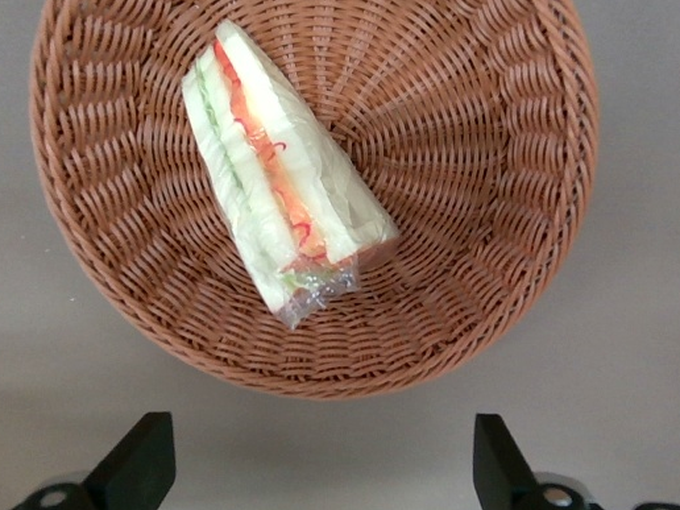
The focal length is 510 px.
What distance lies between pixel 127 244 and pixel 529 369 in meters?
0.288

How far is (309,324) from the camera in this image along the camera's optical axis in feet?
1.136

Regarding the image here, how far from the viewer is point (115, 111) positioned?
0.972 ft

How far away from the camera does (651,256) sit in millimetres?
330

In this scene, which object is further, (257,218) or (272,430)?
(272,430)

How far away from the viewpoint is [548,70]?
0.247 m

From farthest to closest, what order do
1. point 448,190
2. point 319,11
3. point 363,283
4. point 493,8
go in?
point 363,283, point 448,190, point 319,11, point 493,8

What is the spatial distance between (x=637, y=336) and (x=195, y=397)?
0.332 meters

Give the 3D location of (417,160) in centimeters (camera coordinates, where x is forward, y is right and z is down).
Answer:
(30.3, 4.6, -5.6)

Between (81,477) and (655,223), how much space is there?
1.596ft

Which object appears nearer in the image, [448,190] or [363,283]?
[448,190]

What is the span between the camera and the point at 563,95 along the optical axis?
24.7 centimetres

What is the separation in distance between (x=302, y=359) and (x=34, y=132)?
0.646ft

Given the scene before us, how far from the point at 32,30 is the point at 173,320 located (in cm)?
18.7

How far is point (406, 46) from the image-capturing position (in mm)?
280

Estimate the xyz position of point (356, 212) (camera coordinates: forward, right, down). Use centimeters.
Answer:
(23.0, 0.8, -1.9)

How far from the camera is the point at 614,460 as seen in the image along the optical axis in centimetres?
39.8

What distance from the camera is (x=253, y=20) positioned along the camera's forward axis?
281 mm

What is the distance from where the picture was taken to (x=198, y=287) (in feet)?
1.109

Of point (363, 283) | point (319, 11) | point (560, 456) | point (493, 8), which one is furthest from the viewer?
point (560, 456)

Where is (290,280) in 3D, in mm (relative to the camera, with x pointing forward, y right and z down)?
(212, -20, 10)

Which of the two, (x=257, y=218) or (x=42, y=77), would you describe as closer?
(x=257, y=218)

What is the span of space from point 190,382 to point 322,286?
0.229 m
